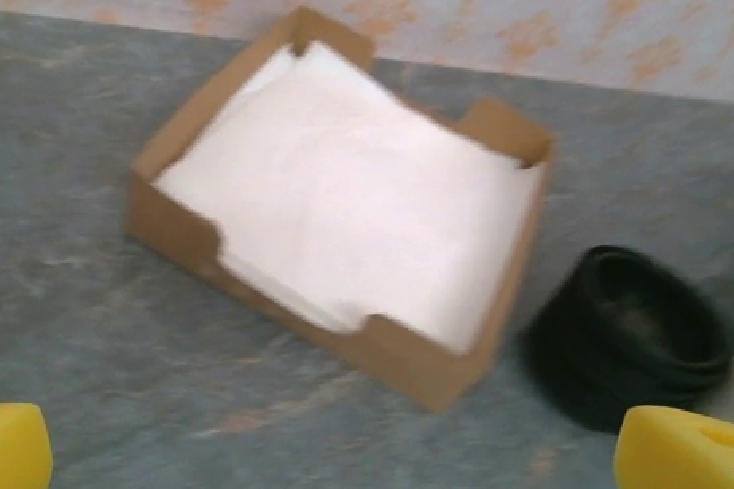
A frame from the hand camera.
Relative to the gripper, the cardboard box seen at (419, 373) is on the right.
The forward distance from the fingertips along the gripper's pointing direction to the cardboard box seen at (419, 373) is 18.2 cm.
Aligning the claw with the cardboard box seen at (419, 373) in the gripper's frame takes 4.5 cm to the right and 14.6 cm down.
